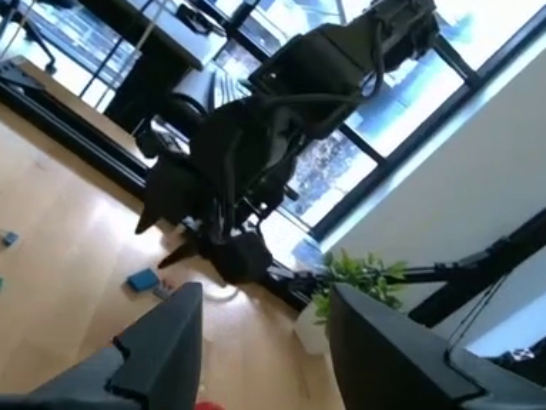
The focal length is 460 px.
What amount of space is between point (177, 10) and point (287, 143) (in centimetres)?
85.2

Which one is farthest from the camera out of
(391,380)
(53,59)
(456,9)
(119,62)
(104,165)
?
(456,9)

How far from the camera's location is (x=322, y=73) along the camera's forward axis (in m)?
0.40

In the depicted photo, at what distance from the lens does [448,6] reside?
321.9cm

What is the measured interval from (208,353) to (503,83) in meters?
3.22

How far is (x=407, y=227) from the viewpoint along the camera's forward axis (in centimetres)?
342.9

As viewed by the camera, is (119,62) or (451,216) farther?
(451,216)

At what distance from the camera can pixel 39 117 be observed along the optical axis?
0.59 m

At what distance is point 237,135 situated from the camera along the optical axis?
35.4 cm

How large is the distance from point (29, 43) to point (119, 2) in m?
2.38

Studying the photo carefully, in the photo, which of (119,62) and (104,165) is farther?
(119,62)

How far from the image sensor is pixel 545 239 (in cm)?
73.3

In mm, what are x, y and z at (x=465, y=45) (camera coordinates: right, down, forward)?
(1288, -1079, 3314)

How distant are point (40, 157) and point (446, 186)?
10.313 ft

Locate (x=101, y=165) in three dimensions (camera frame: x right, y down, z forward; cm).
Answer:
(-23.9, -5.6, 62.1)

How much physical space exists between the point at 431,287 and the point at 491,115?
2807 mm

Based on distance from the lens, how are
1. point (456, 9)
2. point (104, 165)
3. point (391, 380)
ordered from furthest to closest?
point (456, 9)
point (104, 165)
point (391, 380)

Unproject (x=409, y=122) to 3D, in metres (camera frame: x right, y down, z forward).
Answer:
(0.988, -0.603, 3.534)

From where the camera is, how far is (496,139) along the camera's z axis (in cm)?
321.2

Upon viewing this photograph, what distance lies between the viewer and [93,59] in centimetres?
303.4

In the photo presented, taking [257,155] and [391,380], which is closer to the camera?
[391,380]

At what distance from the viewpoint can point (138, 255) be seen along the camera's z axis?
0.55 m

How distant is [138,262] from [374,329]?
49.1 cm
